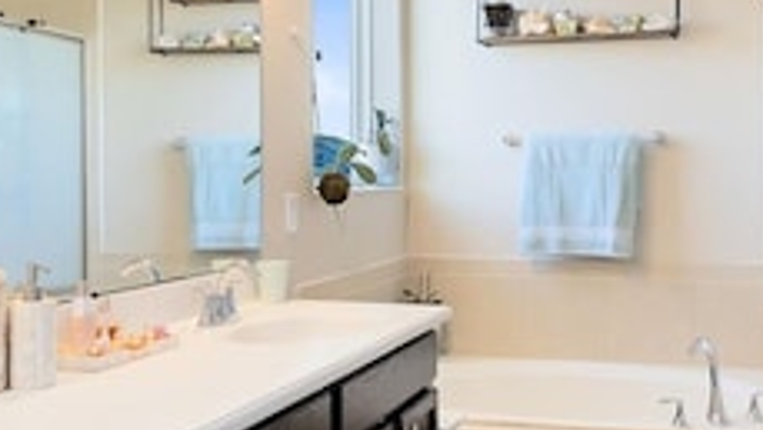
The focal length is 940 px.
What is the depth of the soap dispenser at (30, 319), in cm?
154.6
